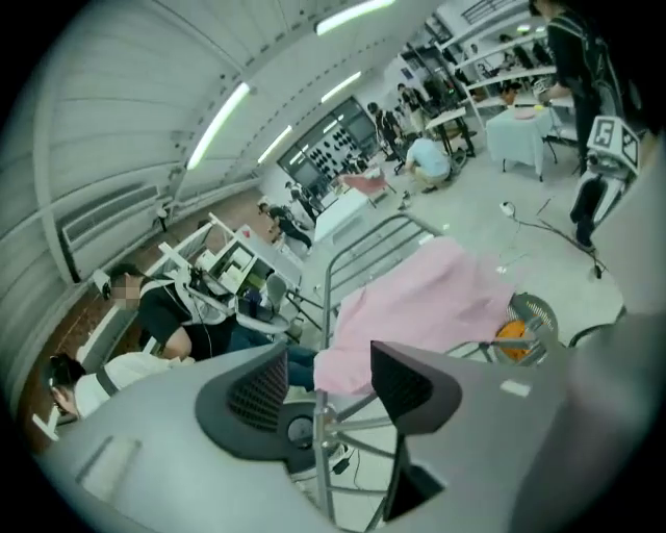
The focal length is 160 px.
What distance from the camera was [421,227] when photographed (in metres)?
0.496

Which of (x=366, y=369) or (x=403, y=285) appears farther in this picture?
(x=403, y=285)

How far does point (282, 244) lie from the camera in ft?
11.232

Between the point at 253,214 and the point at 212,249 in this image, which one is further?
the point at 253,214

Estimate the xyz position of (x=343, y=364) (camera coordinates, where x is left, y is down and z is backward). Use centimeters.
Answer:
(-2.7, 22.9, -33.2)

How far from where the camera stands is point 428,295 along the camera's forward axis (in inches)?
12.58

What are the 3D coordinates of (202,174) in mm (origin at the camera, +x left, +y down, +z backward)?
(2592, -1851, -2339)

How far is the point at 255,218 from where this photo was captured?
4152 millimetres

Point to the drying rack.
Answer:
[330,293]

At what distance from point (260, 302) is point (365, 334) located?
201.0 cm

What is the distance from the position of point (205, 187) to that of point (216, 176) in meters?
0.386

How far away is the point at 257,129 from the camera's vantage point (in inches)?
103.02

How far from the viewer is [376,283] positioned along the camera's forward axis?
46.8 cm

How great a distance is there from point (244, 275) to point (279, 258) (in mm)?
1013

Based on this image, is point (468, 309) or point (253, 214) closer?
point (468, 309)

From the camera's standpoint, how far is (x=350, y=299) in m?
0.483

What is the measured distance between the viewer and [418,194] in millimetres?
2218

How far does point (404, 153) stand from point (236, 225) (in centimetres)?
389.5
